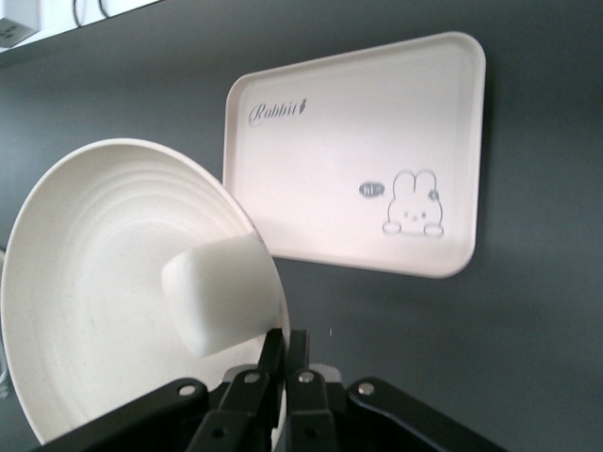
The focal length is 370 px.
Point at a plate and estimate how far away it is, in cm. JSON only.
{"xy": [85, 301], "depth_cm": 21.0}
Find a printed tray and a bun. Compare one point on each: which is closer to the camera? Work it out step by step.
Printed tray: at (359, 150), depth ≈ 38.7 cm
Bun: at (219, 294), depth ≈ 13.8 cm
Comparison: 13.8 < 38.7
Closer: bun
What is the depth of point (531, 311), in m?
0.306
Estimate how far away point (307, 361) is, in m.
0.138
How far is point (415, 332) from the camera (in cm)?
35.8
